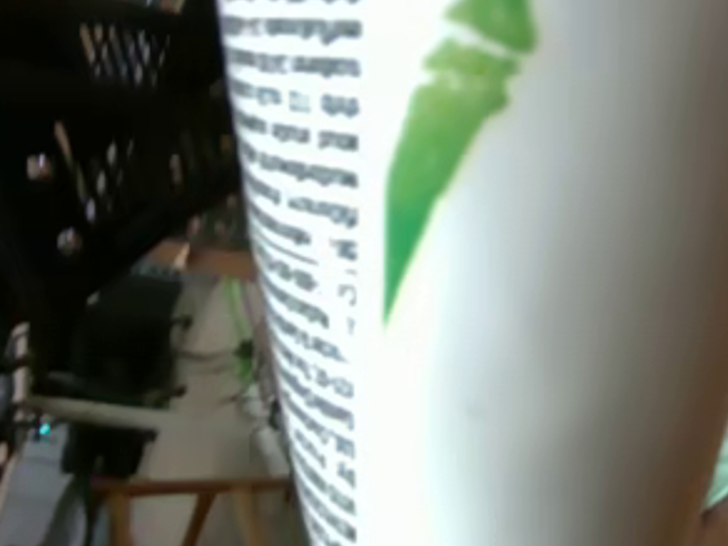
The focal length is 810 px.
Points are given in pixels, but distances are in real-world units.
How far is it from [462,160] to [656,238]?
0.57 inches

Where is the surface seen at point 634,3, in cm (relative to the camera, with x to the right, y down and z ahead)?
(1.7, -1.7, 4.9)

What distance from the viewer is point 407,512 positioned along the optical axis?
61 millimetres

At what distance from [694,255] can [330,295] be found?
27 millimetres

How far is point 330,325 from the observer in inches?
2.46

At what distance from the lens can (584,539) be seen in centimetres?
5.8

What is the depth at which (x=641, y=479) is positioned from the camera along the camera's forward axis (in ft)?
0.192

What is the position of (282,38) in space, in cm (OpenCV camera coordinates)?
(-0.6, -1.7, 6.0)

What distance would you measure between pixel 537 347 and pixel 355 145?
0.063ft

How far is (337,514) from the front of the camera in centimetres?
6.5

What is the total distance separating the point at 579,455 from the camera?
0.188 ft

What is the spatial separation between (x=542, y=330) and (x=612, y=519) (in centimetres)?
1.6

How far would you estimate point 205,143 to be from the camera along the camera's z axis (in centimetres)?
23.1

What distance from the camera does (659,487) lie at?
0.194ft

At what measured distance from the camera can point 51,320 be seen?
225 mm

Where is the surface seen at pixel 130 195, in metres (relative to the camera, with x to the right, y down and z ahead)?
(-0.061, -0.020, 0.226)
